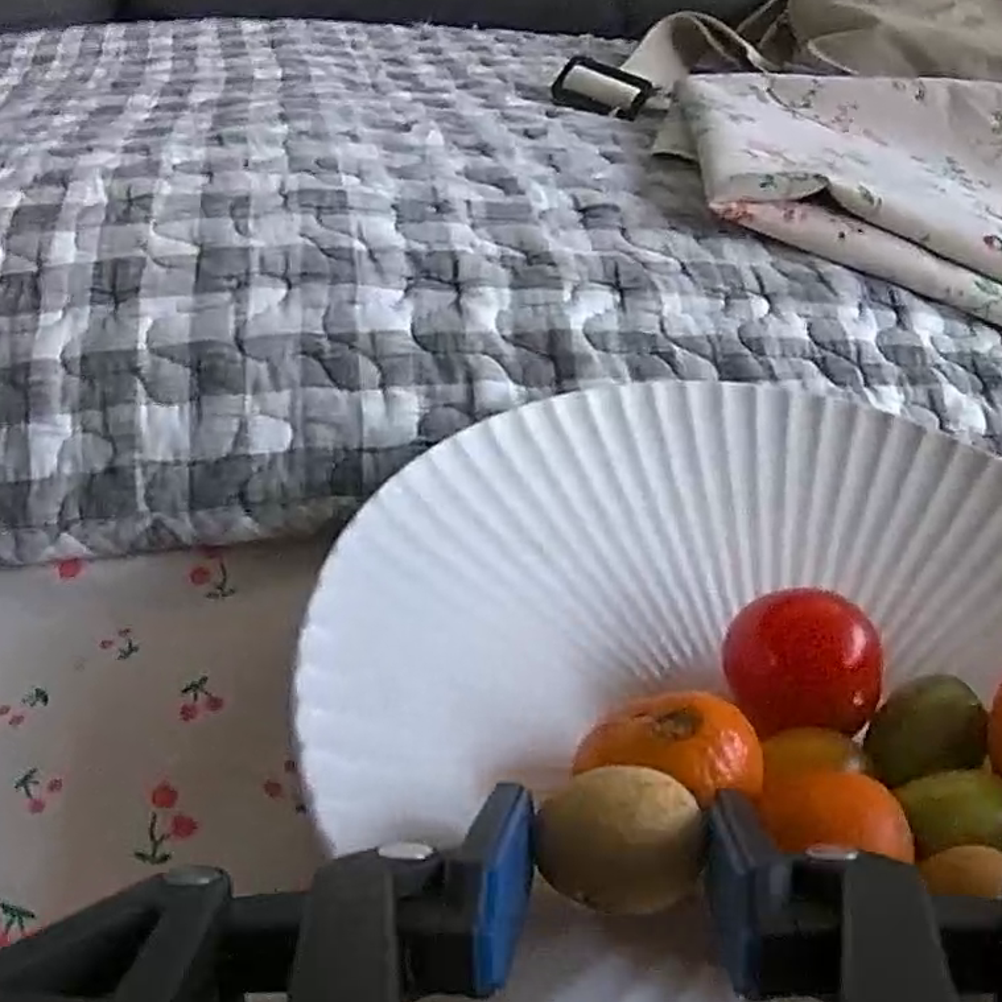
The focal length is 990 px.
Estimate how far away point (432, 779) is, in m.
0.176
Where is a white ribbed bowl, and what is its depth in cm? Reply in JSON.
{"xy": [564, 563], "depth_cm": 23.4}
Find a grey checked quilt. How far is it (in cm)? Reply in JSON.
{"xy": [116, 288], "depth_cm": 24.5}
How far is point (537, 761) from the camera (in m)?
0.198
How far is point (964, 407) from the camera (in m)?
0.307
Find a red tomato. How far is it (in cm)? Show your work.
Location: (799, 651)
Edges: (722, 663), (881, 661)
Apparent size = √((881 - 722)² + (663 - 661)²) = 159 px
True size ≈ 3.5 cm
Distance = focal length × true size / apparent size = 990 × 3.5 / 159 = 21.8 cm
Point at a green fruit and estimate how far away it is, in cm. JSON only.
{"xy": [931, 729], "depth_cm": 20.0}
